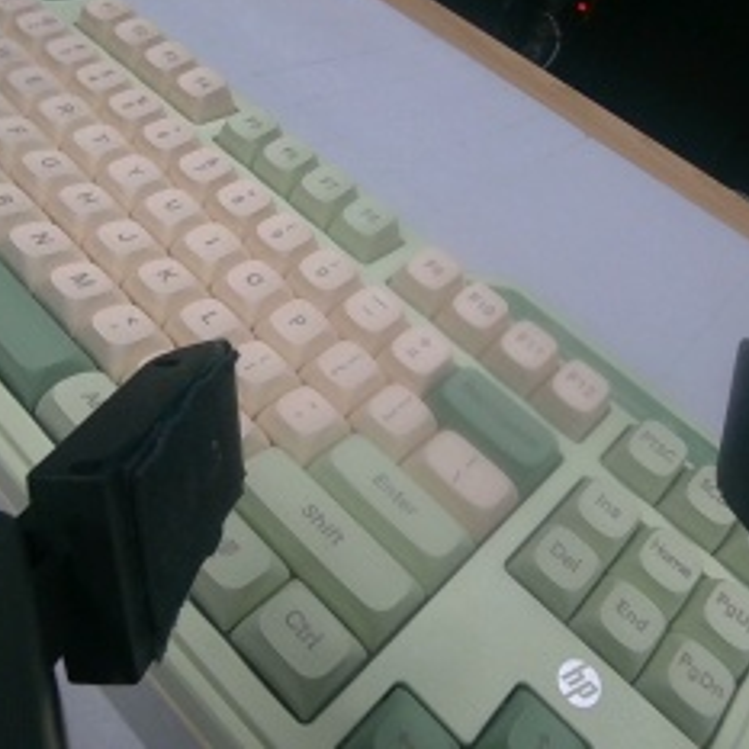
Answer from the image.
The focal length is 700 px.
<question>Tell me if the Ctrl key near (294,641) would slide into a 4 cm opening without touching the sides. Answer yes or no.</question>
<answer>Yes.</answer>
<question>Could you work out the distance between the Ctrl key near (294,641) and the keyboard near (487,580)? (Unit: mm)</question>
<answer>Roughly 48 mm in a straight line.</answer>
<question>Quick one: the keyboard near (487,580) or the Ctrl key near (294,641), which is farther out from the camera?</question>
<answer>The keyboard is deeper.</answer>
